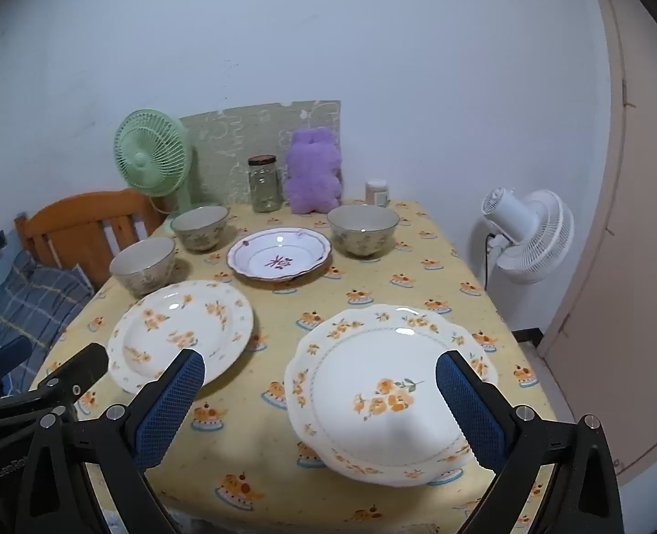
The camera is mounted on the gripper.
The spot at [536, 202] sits 24in from the camera.
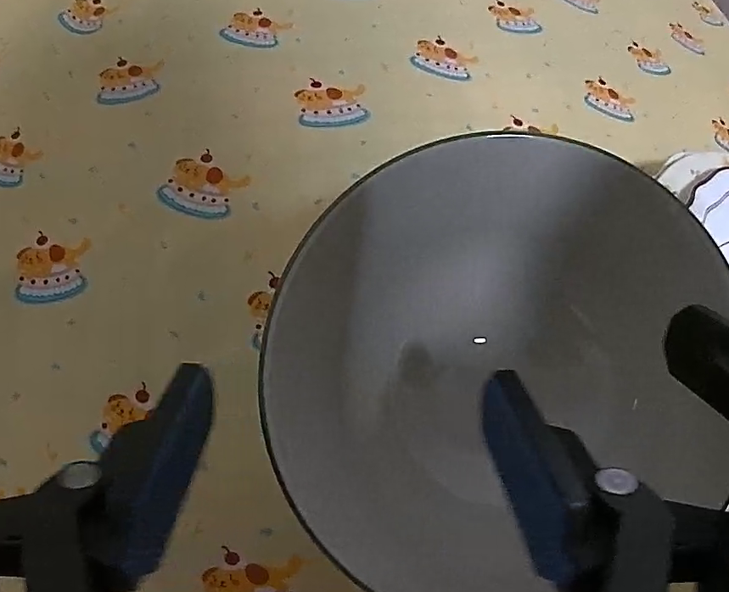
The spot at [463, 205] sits 5in from the camera.
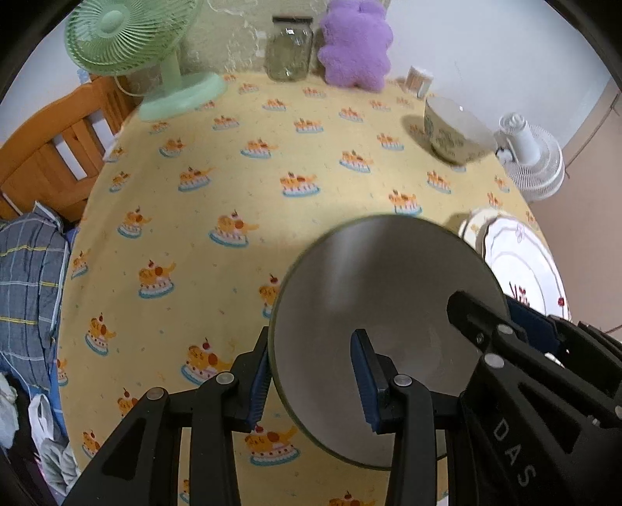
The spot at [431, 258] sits 5in from the camera.
